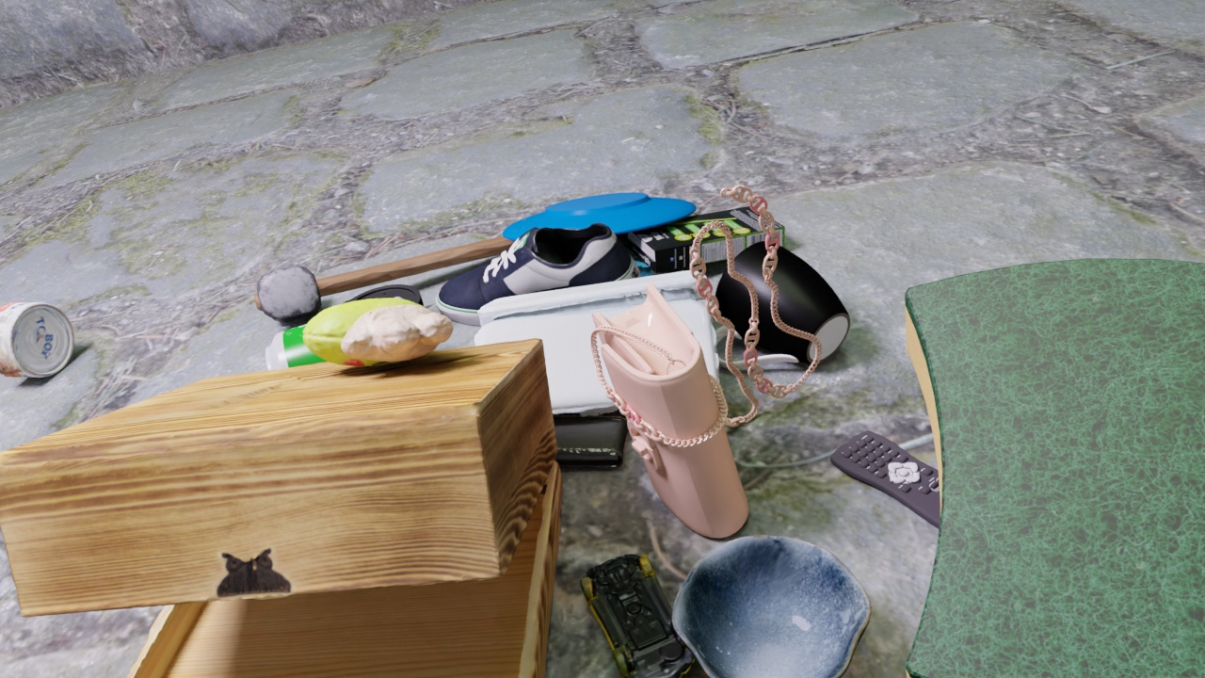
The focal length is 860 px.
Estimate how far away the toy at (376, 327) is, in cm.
58.1
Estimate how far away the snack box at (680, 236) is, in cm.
92.9
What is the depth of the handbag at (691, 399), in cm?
60.3
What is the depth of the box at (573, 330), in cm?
75.3
